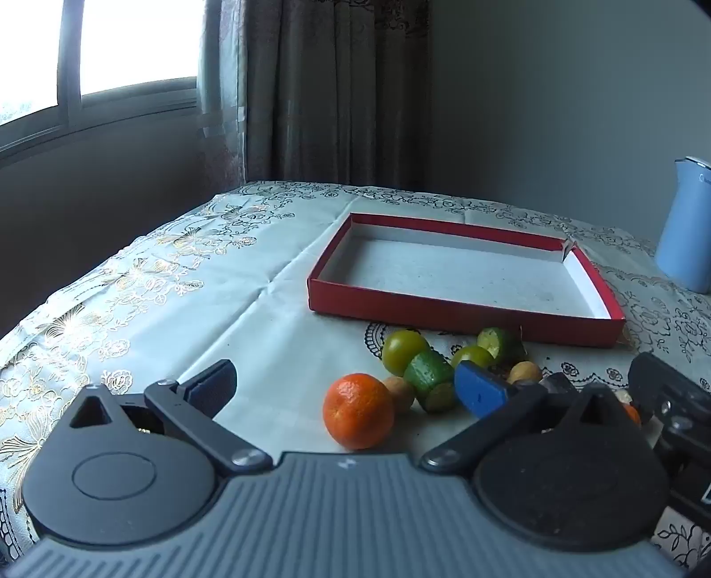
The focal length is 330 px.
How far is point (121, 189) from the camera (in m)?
0.686
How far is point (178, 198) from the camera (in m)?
0.812
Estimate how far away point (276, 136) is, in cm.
77.7
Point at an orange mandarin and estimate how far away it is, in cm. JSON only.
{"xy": [358, 410], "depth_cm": 17.3}
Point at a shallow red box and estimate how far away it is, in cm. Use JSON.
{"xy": [462, 314], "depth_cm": 26.4}
